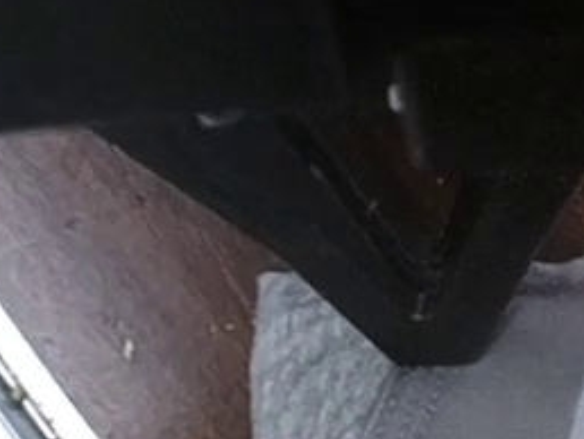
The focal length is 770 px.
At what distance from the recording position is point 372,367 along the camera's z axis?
0.394 ft

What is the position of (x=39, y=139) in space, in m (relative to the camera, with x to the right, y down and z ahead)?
(-0.047, -0.015, 0.137)

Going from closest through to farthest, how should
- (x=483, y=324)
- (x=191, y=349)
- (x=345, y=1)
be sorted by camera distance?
(x=345, y=1)
(x=483, y=324)
(x=191, y=349)

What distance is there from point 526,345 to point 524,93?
0.088 meters

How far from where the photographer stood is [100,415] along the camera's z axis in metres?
0.131

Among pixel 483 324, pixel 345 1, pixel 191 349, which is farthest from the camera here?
pixel 191 349

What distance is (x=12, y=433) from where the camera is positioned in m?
0.147

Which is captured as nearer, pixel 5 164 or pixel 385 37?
pixel 385 37

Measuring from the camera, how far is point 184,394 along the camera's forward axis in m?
0.133

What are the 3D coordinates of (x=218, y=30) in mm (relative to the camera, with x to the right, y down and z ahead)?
(-4, -10, 40)

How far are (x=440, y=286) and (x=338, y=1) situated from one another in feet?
0.256

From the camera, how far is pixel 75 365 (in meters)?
0.132

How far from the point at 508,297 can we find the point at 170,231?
0.060 meters

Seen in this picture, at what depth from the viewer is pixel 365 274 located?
10.8 cm

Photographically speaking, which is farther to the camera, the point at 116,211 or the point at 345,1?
the point at 116,211

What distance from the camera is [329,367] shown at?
12.0cm

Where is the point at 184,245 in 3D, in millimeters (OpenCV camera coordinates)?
(-19, 5, 136)

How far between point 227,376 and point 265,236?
40mm

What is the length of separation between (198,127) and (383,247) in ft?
0.125

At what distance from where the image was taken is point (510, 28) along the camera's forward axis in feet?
0.120

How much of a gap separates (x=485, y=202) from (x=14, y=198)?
0.086 m

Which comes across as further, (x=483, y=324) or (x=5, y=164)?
(x=5, y=164)

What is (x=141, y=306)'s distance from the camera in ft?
0.440
